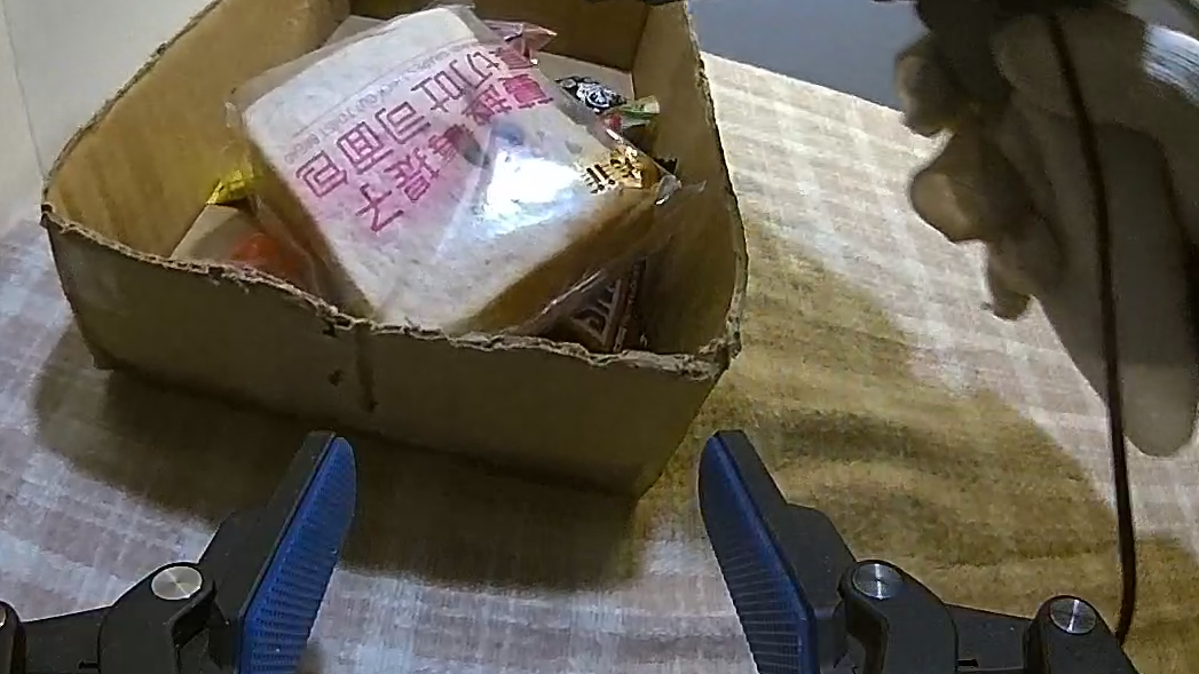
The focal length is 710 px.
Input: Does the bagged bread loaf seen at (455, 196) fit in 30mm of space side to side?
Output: No
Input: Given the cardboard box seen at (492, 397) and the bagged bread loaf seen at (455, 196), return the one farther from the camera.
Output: The bagged bread loaf
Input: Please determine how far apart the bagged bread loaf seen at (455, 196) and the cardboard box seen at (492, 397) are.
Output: 5.5cm
